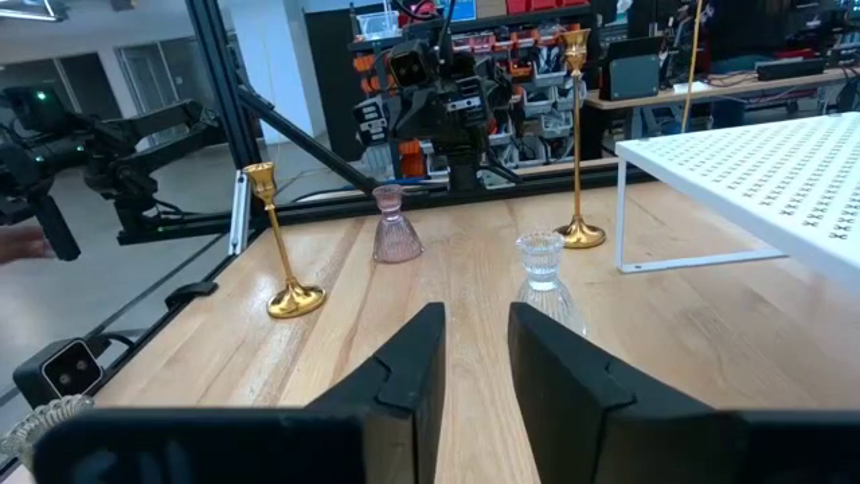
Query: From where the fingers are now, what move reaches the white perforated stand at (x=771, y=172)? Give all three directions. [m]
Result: Expressed in the hand's own frame, the displacement to the white perforated stand at (x=771, y=172) is 0.214 m to the right, 0.000 m up and 0.188 m forward.
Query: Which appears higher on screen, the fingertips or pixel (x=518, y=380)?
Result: In the 2D image, the fingertips appear higher than pixel (x=518, y=380).
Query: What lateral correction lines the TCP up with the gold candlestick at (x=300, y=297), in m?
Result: The lateral shift required before the jaws line up with the gold candlestick at (x=300, y=297) is 0.158 m to the left.
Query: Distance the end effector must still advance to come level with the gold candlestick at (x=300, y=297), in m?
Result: Along the tool axis, the gold candlestick at (x=300, y=297) sits beyond the tool tip by 0.336 m.
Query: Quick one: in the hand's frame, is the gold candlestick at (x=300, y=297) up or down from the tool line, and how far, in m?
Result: The up/down move of the end effector in its own frame that lines it up with the gold candlestick at (x=300, y=297) is 0.169 m down.
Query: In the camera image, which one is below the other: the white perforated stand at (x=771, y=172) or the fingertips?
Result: The fingertips appear below the white perforated stand at (x=771, y=172) in the camera image.
